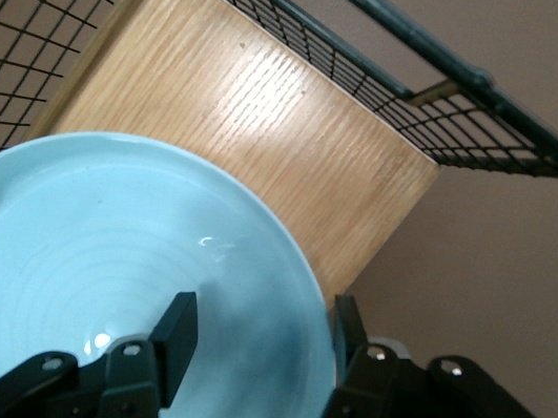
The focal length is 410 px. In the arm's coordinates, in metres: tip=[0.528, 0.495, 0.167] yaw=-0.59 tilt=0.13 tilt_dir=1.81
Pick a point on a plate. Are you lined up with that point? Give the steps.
Plate: pixel (84, 229)
Going straight down, the gripper lands at: (269, 309)
Gap right in the picture ~ -0.078 m
Gap up in the picture ~ 0.034 m
Picture right, in the arm's axes = (cos(yaw), sin(yaw)) = (cos(-0.59), sin(-0.59)) = (0.831, -0.556)
Picture up, in the arm's axes = (-sin(yaw), cos(yaw)) = (0.556, 0.831)
Move = gap right * picture right + gap up * picture up = -0.078 * (0.831, -0.556) + 0.034 * (0.556, 0.831) = (-0.046, 0.072) m
New position = tip + move = (0.528, 0.495) + (-0.046, 0.072) = (0.482, 0.567) m
Length of the move = sqrt((-0.046)**2 + 0.072**2) = 0.085 m
Lined up (within 0.02 m)? 0.085 >= 0.02, so no
